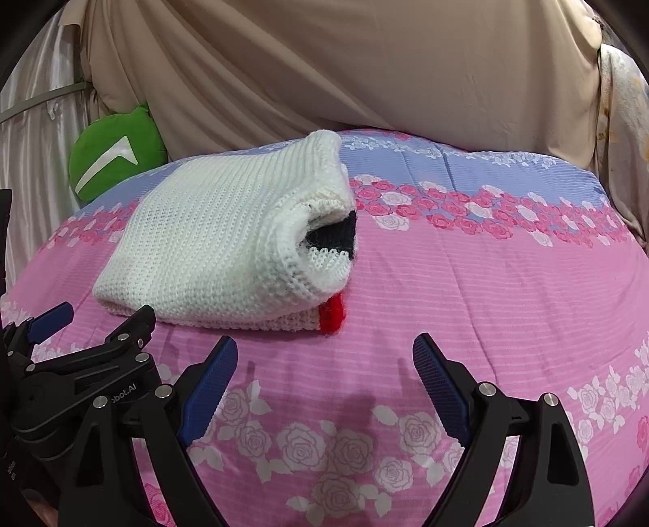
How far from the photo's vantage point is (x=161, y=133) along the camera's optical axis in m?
0.562

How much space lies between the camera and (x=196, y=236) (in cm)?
19.7

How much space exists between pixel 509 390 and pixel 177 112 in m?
0.856

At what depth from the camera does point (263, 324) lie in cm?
17.1

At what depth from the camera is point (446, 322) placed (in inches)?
6.91

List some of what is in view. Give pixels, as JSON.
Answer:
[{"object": "dark band", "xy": [337, 235]}]

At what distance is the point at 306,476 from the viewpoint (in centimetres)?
10.6

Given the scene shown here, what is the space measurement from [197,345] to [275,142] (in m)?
0.576

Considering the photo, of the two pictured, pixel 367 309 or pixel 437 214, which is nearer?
pixel 367 309

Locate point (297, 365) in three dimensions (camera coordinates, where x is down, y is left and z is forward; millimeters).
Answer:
(66, 17, 160)

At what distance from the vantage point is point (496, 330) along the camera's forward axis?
16.3 centimetres

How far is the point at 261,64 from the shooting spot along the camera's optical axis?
0.417 m

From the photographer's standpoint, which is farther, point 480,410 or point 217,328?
point 217,328

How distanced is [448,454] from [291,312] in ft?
0.440

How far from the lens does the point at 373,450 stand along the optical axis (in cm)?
11.3

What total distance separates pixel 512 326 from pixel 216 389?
8.48 inches

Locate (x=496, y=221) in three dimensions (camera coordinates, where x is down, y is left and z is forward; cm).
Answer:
(-5.9, -21.9, 25.5)

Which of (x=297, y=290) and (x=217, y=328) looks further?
(x=217, y=328)
